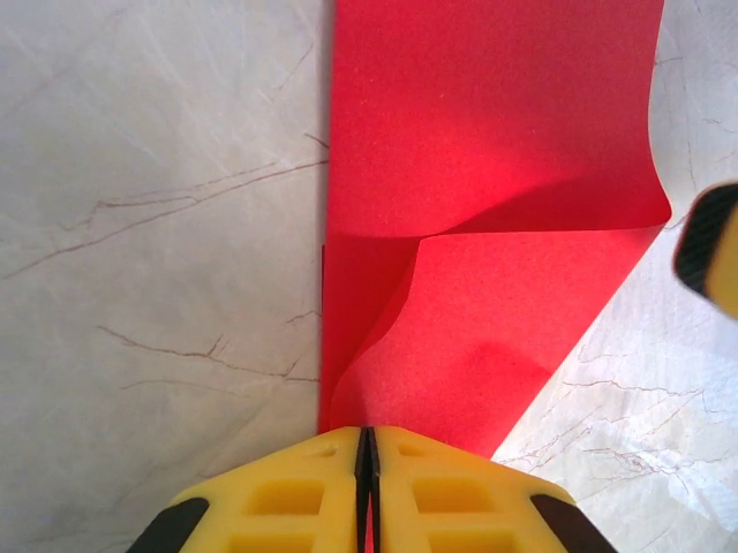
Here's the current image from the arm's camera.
- Estimate the camera's range to pixel 633,275.
A. 277 millimetres
B. 137 millimetres
- B.
- 59 millimetres: is pixel 634,110 farther than that from the camera?
A. Yes
B. No
- A.
- How far does the camera sit from pixel 514,74?
A. 92 millimetres
B. 40 millimetres
C. 26 millimetres
D. 61 millimetres
- A.
- How much distance separates the camera from pixel 301,340?
A. 168 millimetres
B. 81 millimetres
- B.
- I want to know how far pixel 246,122 is from the camera.
A. 67 millimetres
B. 417 millimetres
C. 124 millimetres
D. 227 millimetres
- A.
- What is the direct line distance between pixel 341,199 and pixel 301,340?
A. 26 millimetres
B. 53 millimetres
- A.
